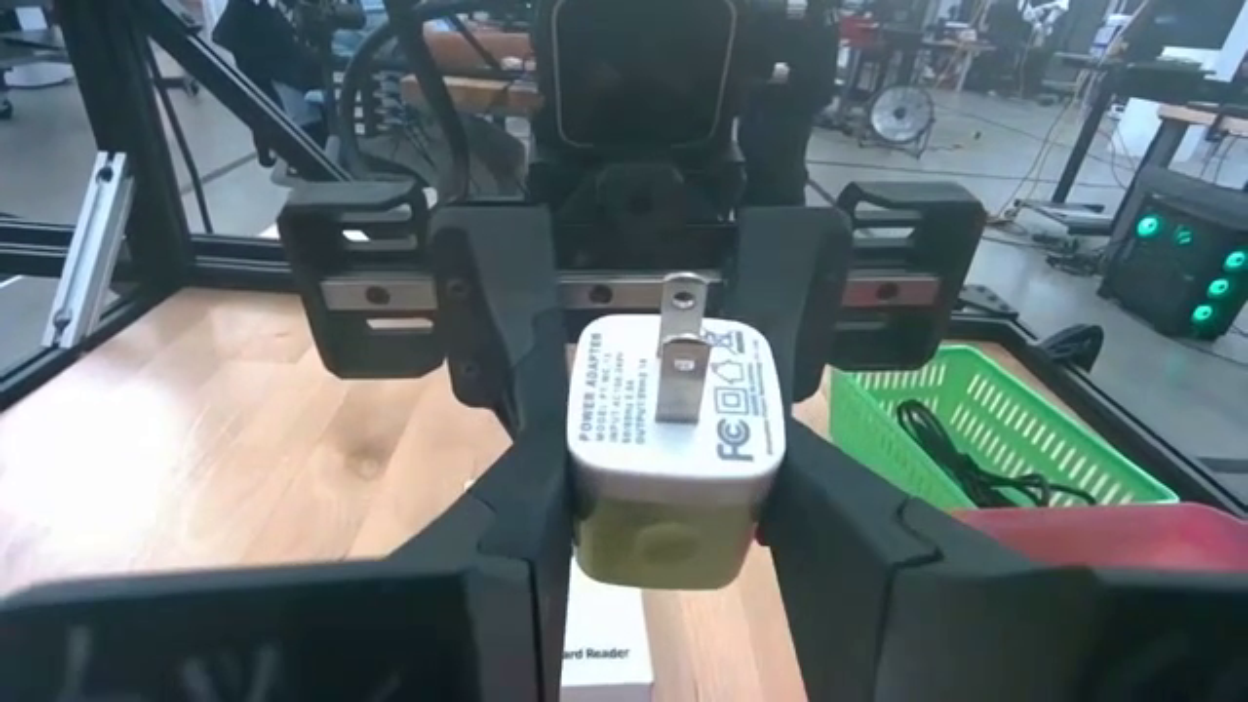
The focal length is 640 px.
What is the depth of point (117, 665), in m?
0.036
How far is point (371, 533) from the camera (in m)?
0.313
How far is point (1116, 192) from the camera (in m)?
3.518
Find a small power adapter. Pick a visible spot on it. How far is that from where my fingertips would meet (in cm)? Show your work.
Where the fingertips would meet: pixel (682, 456), depth: about 10.9 cm
Small power adapter: pixel (677, 410), depth: about 9.1 cm
Ahead = object depth - fingertip depth = 9.1 - 10.9 = -1.8 cm
Right of the fingertips: about -0.2 cm
Down from the fingertips: about -1.0 cm
Straight-line distance = sqrt(ahead^2 + right^2 + down^2) = sqrt((-1.8)^2 + (-0.2)^2 + (-1.0)^2) = 2.1 cm
